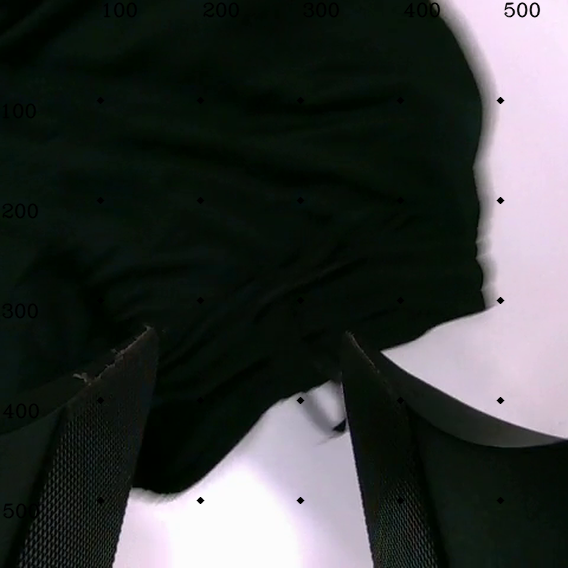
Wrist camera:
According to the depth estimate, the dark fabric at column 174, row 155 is 11 inches from the camera.
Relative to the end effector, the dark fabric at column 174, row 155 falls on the left.
